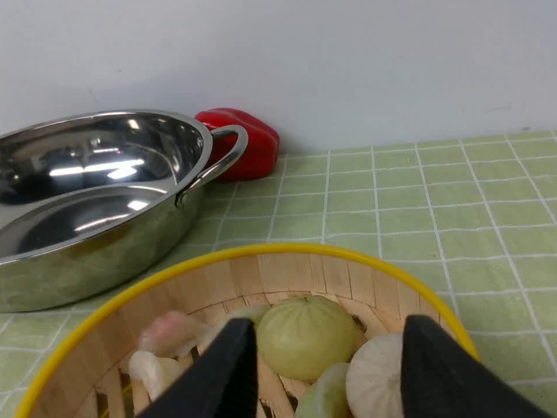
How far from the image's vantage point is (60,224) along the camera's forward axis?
537 millimetres

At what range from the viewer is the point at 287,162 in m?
0.594

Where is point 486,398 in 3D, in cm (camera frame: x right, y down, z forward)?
(3.1, 2.9, 7.8)

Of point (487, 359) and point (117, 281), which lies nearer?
point (487, 359)

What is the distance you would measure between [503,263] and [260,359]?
0.664 ft

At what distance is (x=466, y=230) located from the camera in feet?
1.405

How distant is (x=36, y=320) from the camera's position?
0.417 meters

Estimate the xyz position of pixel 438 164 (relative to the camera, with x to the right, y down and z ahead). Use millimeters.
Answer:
(165, -46, 535)

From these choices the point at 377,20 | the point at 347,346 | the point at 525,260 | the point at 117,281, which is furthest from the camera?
the point at 377,20

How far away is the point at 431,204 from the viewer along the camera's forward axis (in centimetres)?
47.2

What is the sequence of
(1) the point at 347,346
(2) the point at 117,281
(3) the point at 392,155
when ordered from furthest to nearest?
(3) the point at 392,155, (2) the point at 117,281, (1) the point at 347,346

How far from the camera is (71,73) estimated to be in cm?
58.0

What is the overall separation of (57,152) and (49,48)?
108mm

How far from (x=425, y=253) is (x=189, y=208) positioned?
19.8cm

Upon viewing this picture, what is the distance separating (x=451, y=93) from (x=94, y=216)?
0.389 meters

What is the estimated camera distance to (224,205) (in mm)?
530

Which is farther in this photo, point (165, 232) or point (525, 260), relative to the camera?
point (165, 232)

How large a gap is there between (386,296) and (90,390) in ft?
0.582

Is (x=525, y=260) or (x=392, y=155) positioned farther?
(x=392, y=155)

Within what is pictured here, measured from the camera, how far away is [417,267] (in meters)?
0.396

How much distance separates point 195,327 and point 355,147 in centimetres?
33.2

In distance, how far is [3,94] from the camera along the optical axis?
0.601 metres

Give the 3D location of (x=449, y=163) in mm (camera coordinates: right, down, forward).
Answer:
(176, -47, 534)
